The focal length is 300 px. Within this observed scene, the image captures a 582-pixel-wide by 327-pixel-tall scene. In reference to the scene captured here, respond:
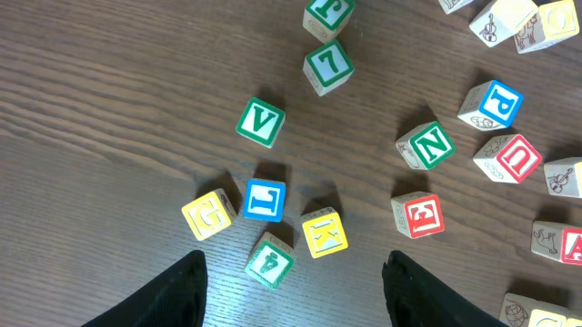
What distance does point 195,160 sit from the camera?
260mm

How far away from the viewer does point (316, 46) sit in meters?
0.26

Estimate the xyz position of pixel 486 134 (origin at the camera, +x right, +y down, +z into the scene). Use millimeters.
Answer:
(177, -27, 268)

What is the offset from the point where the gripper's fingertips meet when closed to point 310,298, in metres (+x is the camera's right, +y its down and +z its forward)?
(0.016, 0.086, 0.168)

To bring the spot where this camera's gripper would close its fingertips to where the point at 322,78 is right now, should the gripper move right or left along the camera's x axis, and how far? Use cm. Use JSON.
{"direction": "right", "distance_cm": 2.4}

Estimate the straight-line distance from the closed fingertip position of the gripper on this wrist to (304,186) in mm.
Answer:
169

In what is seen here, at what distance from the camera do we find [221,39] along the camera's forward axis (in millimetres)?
261

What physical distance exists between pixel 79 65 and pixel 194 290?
10.42 inches

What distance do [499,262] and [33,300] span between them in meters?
0.42

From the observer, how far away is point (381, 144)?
26.5 cm

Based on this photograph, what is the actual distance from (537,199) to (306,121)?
0.23 metres

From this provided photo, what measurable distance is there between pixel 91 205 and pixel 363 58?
27.4cm

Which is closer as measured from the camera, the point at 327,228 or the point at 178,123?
the point at 327,228

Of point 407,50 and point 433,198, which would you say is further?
point 407,50

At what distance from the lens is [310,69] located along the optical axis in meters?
0.24

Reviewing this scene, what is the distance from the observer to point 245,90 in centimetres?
26.2

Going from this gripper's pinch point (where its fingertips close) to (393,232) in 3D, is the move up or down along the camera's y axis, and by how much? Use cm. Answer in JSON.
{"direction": "down", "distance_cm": 2.8}

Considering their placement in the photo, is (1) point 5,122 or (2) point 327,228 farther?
(1) point 5,122

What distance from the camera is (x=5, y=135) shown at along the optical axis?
10.03 inches

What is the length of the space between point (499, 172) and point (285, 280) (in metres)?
0.20

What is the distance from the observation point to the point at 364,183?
0.27 m

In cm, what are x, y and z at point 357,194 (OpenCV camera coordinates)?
(5.8, 2.8, 26.5)

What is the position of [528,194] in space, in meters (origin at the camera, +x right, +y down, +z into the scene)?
(0.217, 0.029, 0.270)

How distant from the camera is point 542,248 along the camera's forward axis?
0.26m

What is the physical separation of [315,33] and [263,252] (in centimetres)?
19.1
